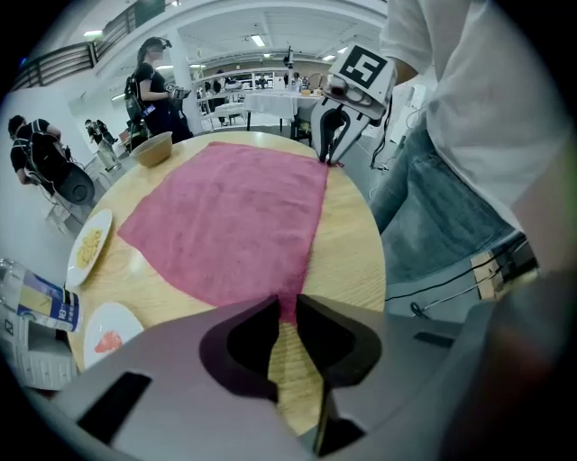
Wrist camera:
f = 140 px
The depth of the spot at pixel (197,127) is 225.5cm.
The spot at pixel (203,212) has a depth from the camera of 15.4cm.
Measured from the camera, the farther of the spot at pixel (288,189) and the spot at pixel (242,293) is the spot at pixel (288,189).
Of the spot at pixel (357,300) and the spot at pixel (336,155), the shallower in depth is the spot at pixel (357,300).
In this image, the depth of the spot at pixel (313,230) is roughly 15.0cm.
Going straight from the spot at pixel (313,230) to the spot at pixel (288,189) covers 7.4cm.
